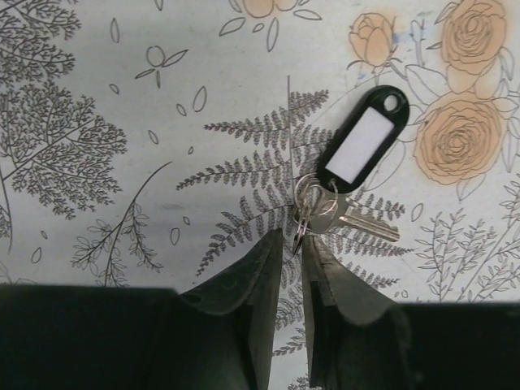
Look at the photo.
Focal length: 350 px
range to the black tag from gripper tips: 2 in
